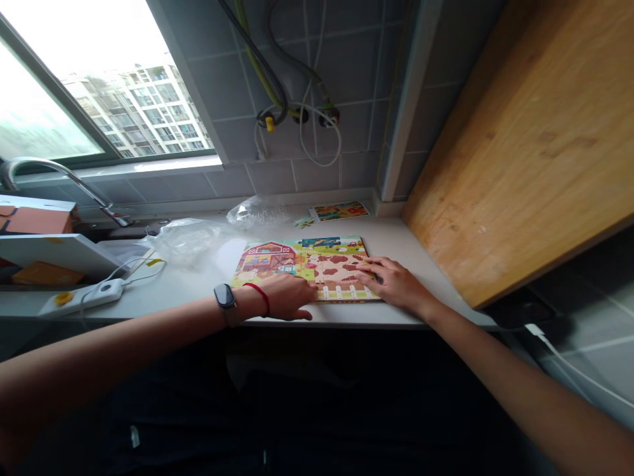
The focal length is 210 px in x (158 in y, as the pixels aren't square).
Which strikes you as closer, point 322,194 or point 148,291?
point 148,291

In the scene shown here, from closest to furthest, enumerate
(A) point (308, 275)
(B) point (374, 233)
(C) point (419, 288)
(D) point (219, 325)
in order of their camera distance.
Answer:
(D) point (219, 325) → (C) point (419, 288) → (A) point (308, 275) → (B) point (374, 233)

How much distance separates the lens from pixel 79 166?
2.213ft

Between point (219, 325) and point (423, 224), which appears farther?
point (423, 224)

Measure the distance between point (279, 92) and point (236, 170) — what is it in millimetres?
316

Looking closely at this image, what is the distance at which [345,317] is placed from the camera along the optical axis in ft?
1.240

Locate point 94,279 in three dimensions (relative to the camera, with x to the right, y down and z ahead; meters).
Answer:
(-0.660, 0.163, 0.544)

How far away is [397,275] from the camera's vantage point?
1.260 ft

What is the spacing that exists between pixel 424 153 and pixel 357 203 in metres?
0.266

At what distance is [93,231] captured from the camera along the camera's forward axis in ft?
2.623

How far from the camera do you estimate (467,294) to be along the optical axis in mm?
393

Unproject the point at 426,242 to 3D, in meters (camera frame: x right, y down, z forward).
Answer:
(0.248, 0.012, 0.503)

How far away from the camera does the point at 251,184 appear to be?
69.4 centimetres

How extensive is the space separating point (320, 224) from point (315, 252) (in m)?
0.153

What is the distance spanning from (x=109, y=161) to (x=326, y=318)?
1023mm

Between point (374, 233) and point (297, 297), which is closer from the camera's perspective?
point (297, 297)

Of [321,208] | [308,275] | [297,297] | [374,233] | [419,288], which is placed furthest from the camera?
[321,208]

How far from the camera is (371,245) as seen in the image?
54.1 cm

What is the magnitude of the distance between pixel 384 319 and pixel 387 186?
1.429 feet

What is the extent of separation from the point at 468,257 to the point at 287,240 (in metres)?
0.389

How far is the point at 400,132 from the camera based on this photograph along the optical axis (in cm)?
45.8

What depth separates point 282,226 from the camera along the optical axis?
653 mm

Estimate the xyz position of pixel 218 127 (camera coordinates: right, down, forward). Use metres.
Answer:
(-0.275, -0.409, 0.529)
